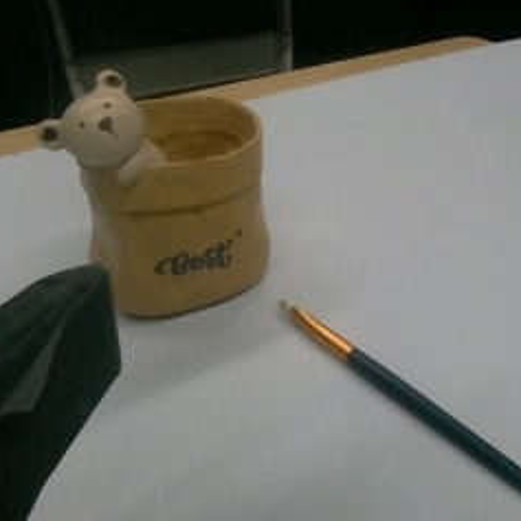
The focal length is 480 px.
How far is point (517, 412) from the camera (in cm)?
18.1
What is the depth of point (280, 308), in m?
0.223
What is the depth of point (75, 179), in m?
0.315
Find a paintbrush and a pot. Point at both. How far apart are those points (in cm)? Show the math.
Paintbrush: pixel (431, 414), depth: about 17.6 cm
Pot: pixel (179, 225), depth: about 18.8 cm
Offset across the image: about 12.0 cm
Depth offset = 18.8 - 17.6 = 1.2 cm
Straight-line distance = sqrt(offset across the image^2 + depth offset^2) = sqrt(12.0^2 + 1.2^2) = 12.1 cm
